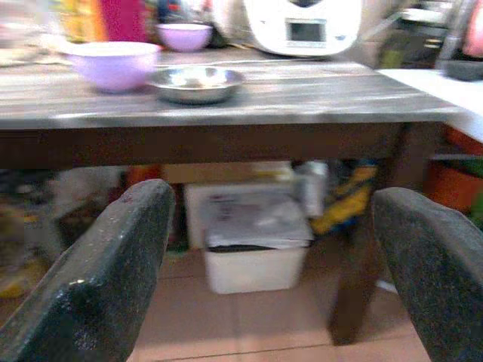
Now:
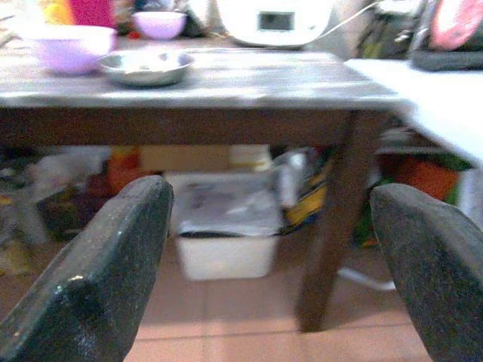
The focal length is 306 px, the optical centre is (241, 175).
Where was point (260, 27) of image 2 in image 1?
[290, 38]
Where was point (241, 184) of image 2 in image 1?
[265, 195]
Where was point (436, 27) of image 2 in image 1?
[472, 36]
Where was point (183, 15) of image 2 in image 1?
[208, 27]
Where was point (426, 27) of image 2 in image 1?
[459, 36]
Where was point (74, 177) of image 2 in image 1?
[93, 191]
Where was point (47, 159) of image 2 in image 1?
[66, 174]
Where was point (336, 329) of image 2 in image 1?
[370, 341]
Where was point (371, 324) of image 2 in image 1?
[404, 335]
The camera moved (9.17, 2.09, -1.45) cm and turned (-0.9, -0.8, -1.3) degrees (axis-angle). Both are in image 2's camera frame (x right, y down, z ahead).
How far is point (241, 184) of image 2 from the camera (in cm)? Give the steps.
Same point in image 1: (265, 195)
Lens distortion: small
With the camera's turn undone = (265, 195) rotated by (0.9, 0.8, 1.3) degrees = (269, 191)
Shift in x = 269 - 241 = 28 px
Pixels from centre = 269 - 241 = 28 px
Depth = (focal length * move right - pixels from centre * move ahead) / shift = (306 * 9.17 - 28 * (-1.45)) / 28 = (2806.02 - (-40.6)) / 28 = 2846.62 / 28 = 101.7 cm
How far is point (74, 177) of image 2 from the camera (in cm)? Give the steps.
Same point in image 1: (93, 191)
Lens distortion: small
With the camera's turn undone = (93, 191) rotated by (0.9, 0.8, 1.3) degrees = (98, 183)
Shift in x = 98 - 74 = 24 px
Pixels from centre = 98 - 241 = -143 px
Depth = (focal length * move right - pixels from centre * move ahead) / shift = (306 * 9.17 - (-143) * (-1.45)) / 24 = (2806.02 - 207.35) / 24 = 2598.67 / 24 = 108.3 cm
